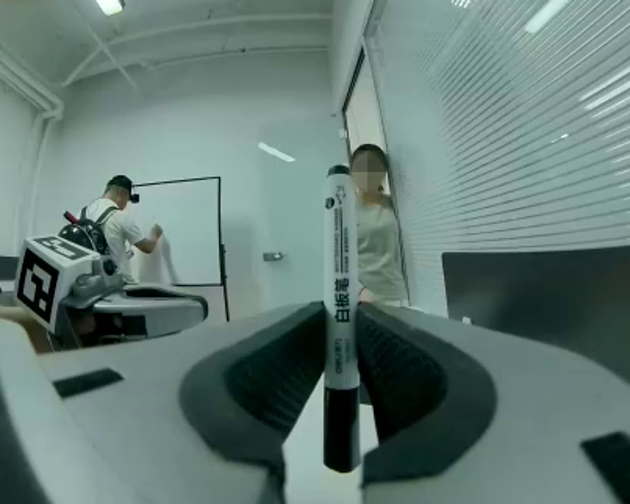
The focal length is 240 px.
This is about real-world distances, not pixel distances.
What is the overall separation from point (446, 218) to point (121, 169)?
10.307 ft

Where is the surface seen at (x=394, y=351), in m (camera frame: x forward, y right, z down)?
(0.089, 0.030, 0.040)

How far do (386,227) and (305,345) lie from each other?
1016 mm

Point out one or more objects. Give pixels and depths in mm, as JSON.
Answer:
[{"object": "white-barrelled marker", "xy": [338, 312], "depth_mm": 117}]

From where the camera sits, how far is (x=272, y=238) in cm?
216.9

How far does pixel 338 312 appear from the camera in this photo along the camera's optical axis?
117 mm

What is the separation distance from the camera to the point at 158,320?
20.1 cm

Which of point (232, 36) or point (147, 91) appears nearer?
point (232, 36)

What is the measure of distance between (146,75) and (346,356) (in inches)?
147.44

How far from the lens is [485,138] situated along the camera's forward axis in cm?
46.6

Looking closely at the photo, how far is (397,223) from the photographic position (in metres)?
1.114

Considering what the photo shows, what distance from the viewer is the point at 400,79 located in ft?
2.674

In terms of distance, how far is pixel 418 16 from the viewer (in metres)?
0.554

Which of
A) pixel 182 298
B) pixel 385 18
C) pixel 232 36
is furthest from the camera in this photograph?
pixel 232 36

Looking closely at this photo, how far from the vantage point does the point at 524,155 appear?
36.8cm

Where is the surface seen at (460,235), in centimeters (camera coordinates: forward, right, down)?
(66.3, 45.3, -3.4)

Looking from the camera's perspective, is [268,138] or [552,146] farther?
[268,138]

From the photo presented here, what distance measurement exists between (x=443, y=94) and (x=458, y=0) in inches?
12.04
